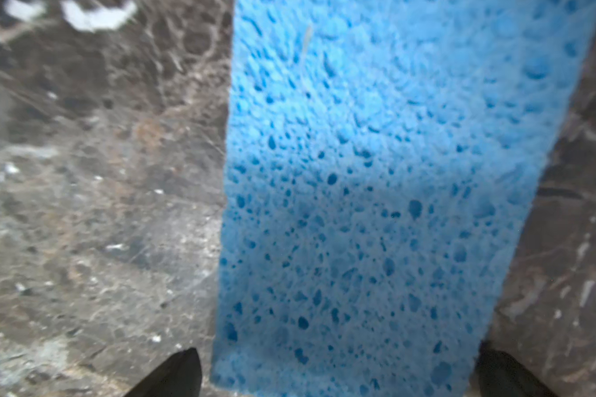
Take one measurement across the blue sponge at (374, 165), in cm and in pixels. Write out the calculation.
Real span ~ 7.5 cm
Edges: (227, 138), (533, 196)
Apparent span = sqrt((533 - 227)**2 + (196 - 138)**2) = 311 px
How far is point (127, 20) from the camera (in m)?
0.082
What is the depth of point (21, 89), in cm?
9.0
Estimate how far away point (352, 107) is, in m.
0.070
